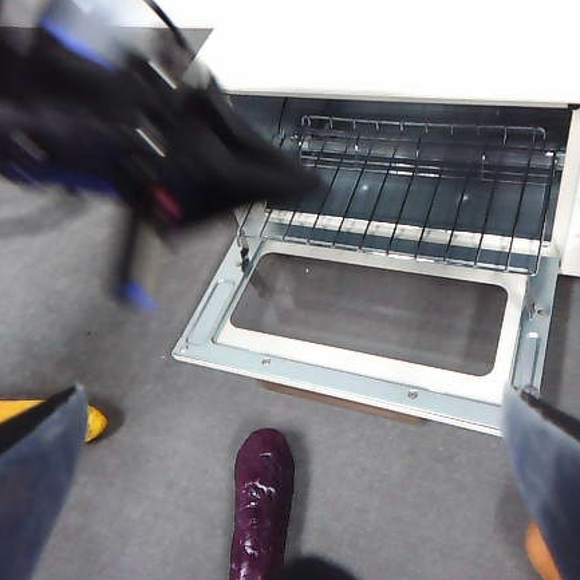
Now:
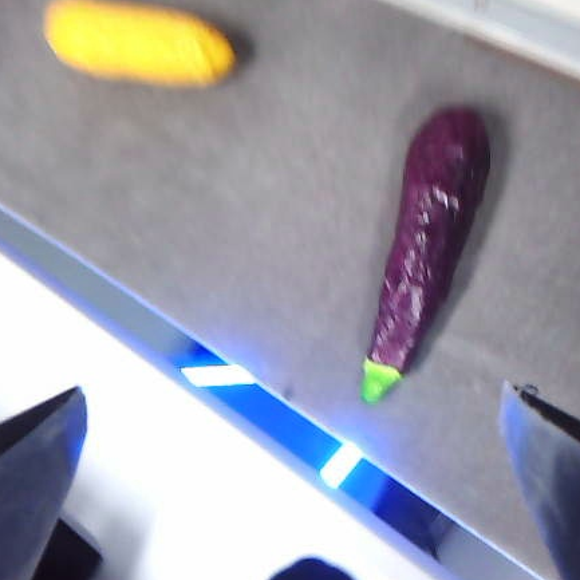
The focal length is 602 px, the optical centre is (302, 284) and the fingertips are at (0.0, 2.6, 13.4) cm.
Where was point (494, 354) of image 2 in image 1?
out of view
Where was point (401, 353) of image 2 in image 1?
out of view
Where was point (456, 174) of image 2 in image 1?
[269, 470]
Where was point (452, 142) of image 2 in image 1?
[263, 450]
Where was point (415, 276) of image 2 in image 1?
[253, 553]
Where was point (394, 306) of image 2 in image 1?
out of view
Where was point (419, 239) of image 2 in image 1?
[252, 523]
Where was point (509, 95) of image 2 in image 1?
[300, 419]
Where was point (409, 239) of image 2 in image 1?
[244, 525]
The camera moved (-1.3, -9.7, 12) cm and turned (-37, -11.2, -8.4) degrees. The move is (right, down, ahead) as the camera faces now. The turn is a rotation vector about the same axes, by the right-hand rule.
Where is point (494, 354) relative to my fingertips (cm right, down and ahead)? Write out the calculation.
Same point in image 1: out of view, so can't triangulate
Depth ≈ 33.5 cm
Right of the camera = (x - centre x) × depth / focal length = (494 - 302) × 33.5 / 602 = 10.7 cm
Down from the camera = (y - centre y) × depth / focal length = (354 - 284) × 33.5 / 602 = 3.9 cm
Offset = (right, down, depth) - fingertips = (10.7, 3.9, 33.5) - (0.0, 2.6, 13.4) = (10.7, 1.3, 20.1) cm
Between the fingers? no
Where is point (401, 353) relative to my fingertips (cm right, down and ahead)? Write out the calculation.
Same point in image 1: out of view, so can't triangulate
Depth ≈ 32.5 cm
Right of the camera = (x - centre x) × depth / focal length = (401 - 302) × 32.5 / 602 = 5.3 cm
Down from the camera = (y - centre y) × depth / focal length = (353 - 284) × 32.5 / 602 = 3.7 cm
Offset = (right, down, depth) - fingertips = (5.3, 3.7, 32.5) - (0.0, 2.6, 13.4) = (5.3, 1.1, 19.1) cm
Between the fingers? no
